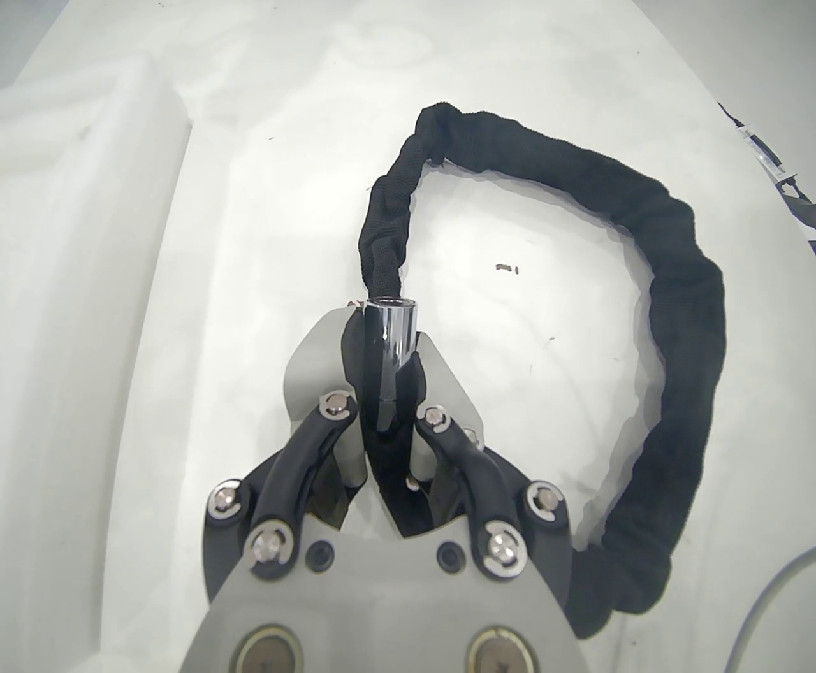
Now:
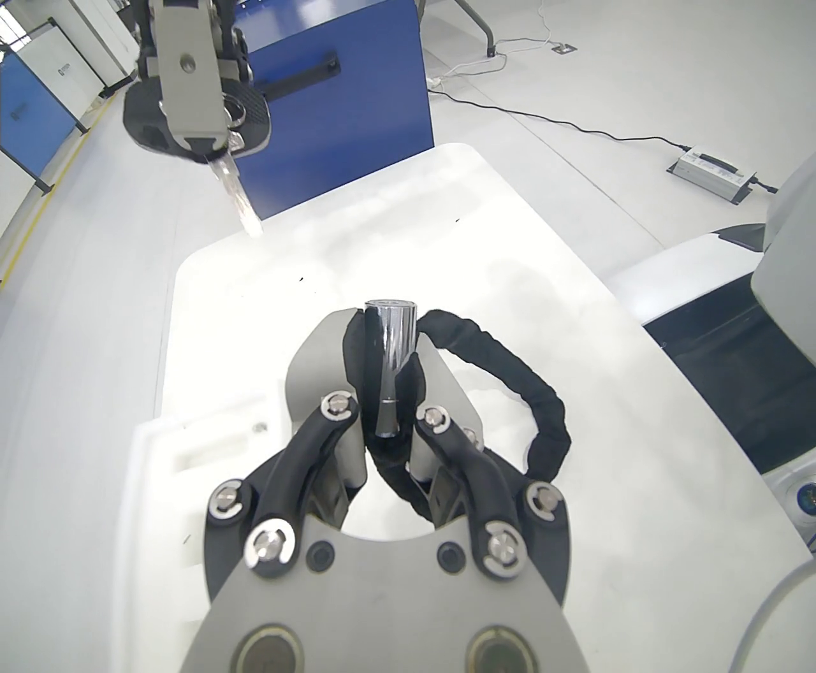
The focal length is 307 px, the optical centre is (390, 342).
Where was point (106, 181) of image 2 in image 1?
out of view
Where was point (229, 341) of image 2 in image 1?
[111, 42]
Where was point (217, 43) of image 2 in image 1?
out of view
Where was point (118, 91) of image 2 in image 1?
out of view
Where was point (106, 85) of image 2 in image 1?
out of view
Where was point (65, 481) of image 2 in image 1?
out of view
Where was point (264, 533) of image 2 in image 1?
on the gripper
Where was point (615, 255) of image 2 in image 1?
hidden
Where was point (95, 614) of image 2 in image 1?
out of view
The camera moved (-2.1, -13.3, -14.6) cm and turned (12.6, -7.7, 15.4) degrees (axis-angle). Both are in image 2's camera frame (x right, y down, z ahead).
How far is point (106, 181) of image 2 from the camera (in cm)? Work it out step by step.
In image 1: out of view, so can't triangulate
Depth ≈ 247.9 cm
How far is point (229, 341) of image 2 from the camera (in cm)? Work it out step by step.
In image 1: (111, 42)
Lens distortion: too large to triangulate
Depth ≈ 45.4 cm
